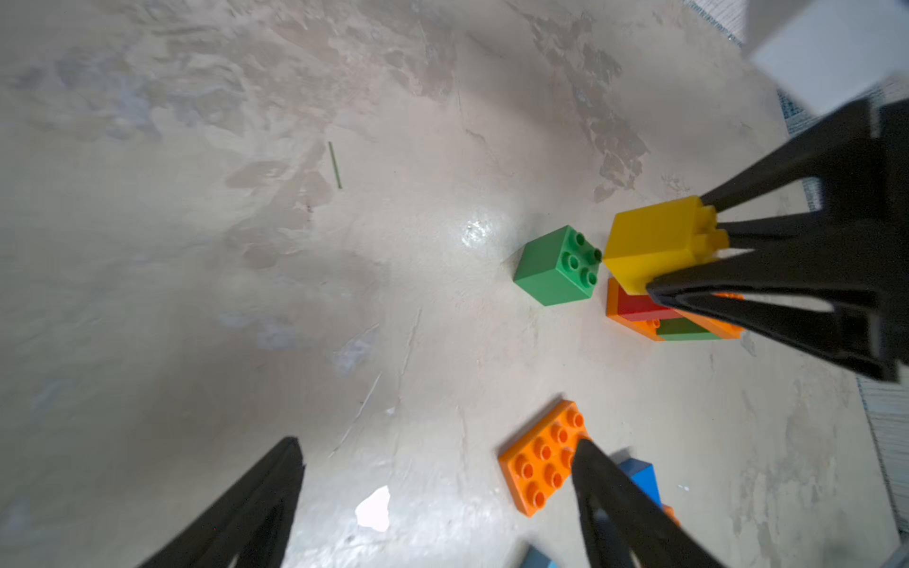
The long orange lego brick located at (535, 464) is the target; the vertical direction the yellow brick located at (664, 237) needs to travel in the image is down.
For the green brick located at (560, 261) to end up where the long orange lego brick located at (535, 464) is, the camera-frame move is 1 inch to the left, 4 inches down and 0 inches back.
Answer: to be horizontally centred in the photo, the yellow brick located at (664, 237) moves left.
